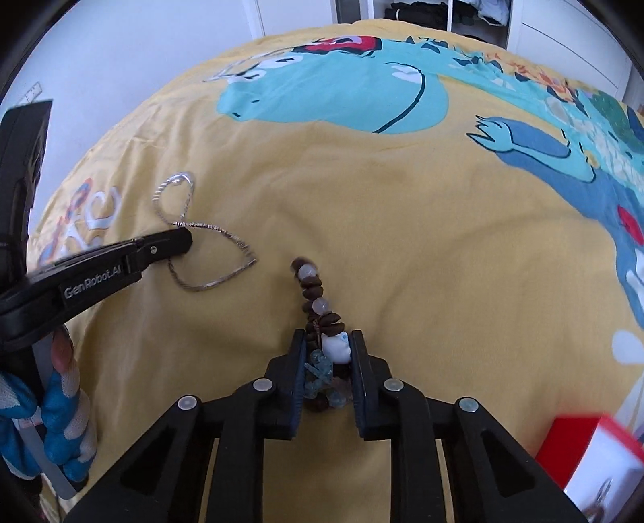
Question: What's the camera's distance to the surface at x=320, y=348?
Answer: About 108 mm.

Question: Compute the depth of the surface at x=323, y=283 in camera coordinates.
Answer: About 128 mm.

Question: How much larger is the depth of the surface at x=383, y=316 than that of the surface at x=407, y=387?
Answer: About 43 mm.

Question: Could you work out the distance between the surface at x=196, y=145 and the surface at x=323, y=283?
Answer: About 213 mm.

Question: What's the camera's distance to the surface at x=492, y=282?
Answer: About 115 mm.

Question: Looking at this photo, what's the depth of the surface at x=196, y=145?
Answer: About 210 mm.

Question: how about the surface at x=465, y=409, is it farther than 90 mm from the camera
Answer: No.

